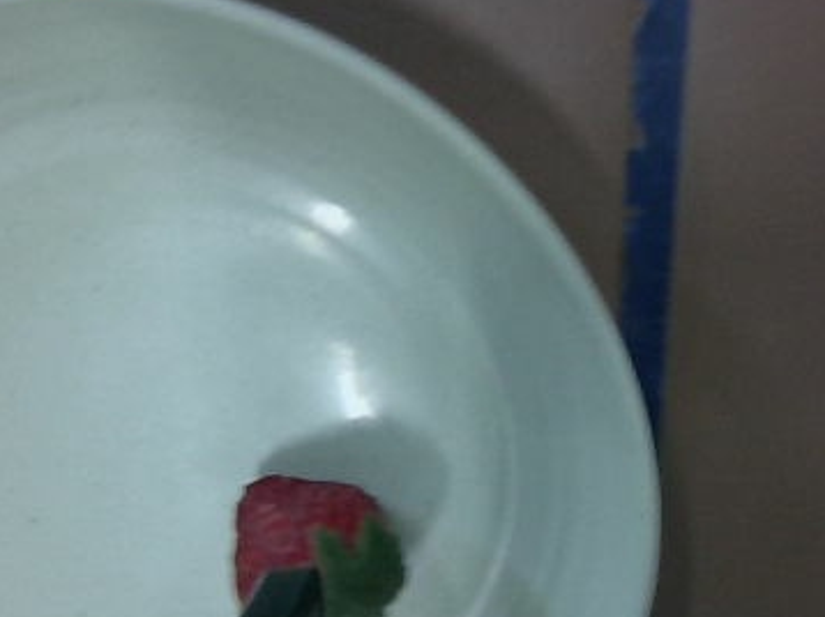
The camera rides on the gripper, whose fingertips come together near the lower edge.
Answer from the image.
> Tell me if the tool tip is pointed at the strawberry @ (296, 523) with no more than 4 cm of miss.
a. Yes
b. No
b
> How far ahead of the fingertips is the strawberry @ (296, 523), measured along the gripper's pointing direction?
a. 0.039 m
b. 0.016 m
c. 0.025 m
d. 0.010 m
a
